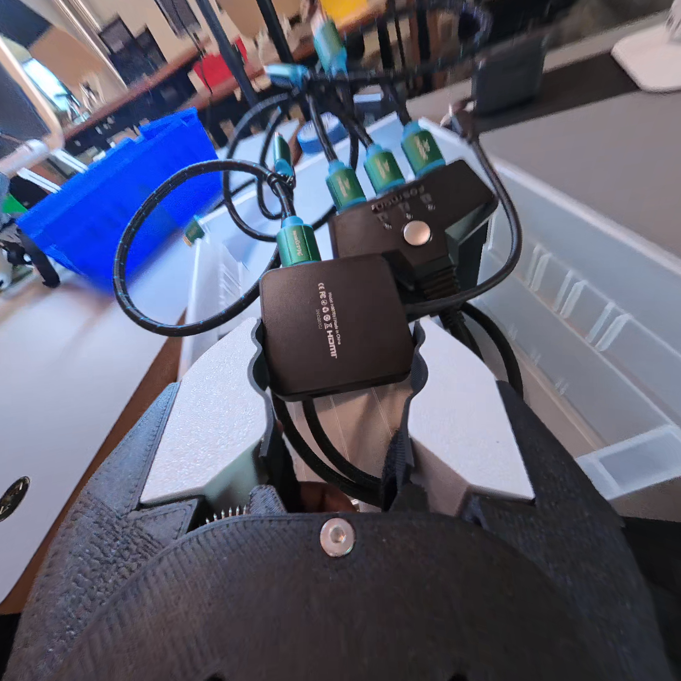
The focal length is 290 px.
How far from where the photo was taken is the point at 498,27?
130.6 cm

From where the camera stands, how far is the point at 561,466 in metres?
0.06

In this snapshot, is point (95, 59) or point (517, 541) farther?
point (95, 59)

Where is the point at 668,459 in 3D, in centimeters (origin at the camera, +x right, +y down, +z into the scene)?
(12.7, 4.6, 11.1)

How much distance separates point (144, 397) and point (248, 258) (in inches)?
6.89

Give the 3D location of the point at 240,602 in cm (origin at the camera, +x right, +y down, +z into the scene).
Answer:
(-1.5, 3.9, 4.2)

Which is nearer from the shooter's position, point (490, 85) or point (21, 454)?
point (21, 454)

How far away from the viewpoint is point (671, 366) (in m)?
0.11

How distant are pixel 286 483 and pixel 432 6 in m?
0.35

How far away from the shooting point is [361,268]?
129 millimetres

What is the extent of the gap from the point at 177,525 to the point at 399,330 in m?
0.09

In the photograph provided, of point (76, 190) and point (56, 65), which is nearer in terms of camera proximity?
point (76, 190)

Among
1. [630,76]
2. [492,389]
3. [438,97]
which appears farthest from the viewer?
[438,97]

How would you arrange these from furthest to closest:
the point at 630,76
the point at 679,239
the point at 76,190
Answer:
the point at 76,190
the point at 630,76
the point at 679,239

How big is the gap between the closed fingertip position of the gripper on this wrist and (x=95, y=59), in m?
2.77

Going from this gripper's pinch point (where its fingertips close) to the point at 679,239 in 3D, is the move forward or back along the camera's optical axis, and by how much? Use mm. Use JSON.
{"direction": "forward", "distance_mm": 63}

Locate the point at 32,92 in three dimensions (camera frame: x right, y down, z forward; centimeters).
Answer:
(-53.4, -43.0, 49.5)

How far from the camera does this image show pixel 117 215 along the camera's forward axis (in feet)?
1.33

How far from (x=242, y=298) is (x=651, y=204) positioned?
32.5cm

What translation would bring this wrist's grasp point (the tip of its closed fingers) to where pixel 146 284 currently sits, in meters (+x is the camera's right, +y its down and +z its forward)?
(-0.272, -0.069, 0.258)

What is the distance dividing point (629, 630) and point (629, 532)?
0.12m

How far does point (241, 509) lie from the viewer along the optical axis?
0.225ft

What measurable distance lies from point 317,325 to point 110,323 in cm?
38.1

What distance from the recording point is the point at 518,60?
13.46 inches

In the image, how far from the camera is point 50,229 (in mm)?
354

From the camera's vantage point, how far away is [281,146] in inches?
6.42

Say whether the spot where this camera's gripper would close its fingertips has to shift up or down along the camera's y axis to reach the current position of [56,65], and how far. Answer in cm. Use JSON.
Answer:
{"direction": "up", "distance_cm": 164.7}
